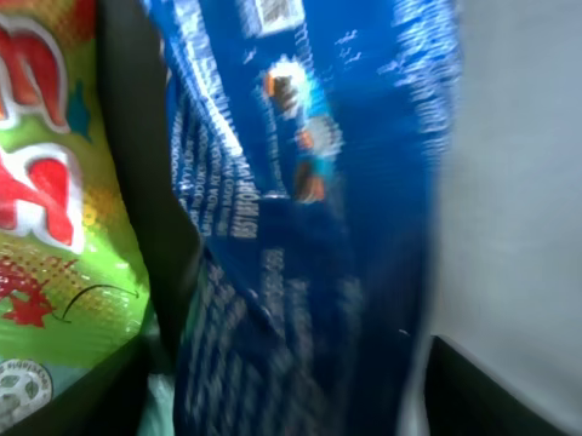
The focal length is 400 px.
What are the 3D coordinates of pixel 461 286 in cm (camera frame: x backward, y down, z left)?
(-11.1, 1.9, -4.8)

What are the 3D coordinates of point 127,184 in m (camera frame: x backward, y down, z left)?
(-0.108, -0.009, 0.045)

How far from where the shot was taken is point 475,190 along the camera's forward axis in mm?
102

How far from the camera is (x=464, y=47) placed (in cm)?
9.2

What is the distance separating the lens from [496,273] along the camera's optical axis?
109 millimetres

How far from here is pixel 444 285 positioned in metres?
0.111

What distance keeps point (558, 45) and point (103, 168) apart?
0.376 feet

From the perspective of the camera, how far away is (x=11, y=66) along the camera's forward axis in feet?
0.289

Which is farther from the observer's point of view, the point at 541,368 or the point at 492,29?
the point at 541,368

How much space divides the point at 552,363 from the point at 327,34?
0.374 feet

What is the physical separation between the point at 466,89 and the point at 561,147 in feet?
0.095

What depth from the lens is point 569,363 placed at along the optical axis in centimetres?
11.7

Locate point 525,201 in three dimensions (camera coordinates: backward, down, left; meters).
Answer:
(-0.103, -0.004, -0.061)

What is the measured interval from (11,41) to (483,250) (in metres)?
0.127

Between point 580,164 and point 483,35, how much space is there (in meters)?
0.042

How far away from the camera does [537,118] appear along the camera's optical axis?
0.316 feet

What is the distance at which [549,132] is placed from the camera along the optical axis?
9.7 cm

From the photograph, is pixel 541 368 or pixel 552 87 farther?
pixel 541 368

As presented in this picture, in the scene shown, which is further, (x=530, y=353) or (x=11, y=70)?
(x=530, y=353)

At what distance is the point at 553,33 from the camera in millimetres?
90

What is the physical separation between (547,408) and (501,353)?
1.08 inches
